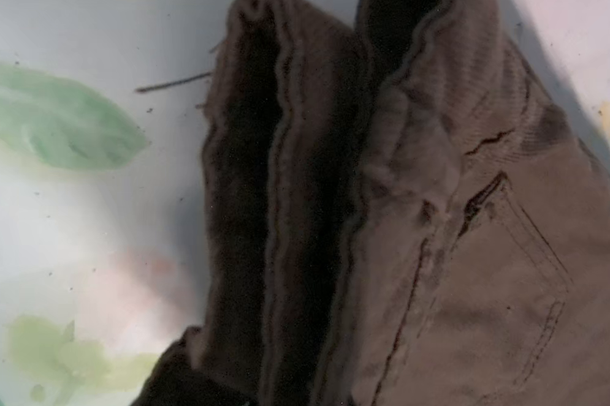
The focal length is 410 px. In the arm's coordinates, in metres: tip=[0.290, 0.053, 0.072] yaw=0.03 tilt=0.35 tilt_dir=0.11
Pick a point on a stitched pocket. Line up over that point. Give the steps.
Stitched pocket: pixel (507, 283)
Going straight down, the gripper lands at: (232, 224)
Offset right in the image ≈ 0.128 m
Offset up in the image ≈ -0.053 m
Image right, in the arm's axes = (cos(yaw), sin(yaw)) = (cos(0.03), sin(0.03)) = (1.000, 0.030)
Image up, in the arm's axes = (-sin(yaw), cos(yaw)) = (-0.030, 1.000)
Move = offset right * image right + offset up * image up = 0.128 * (1.000, 0.030) + (-0.053) * (-0.030, 1.000) = (0.130, -0.049) m
New position = tip + move = (0.290, 0.053) + (0.130, -0.049) = (0.420, 0.004) m
Distance to move = sqrt(0.130^2 + (-0.049)^2) = 0.139 m
Lined up before moving (within 0.02 m)? 0.139 >= 0.02, so no
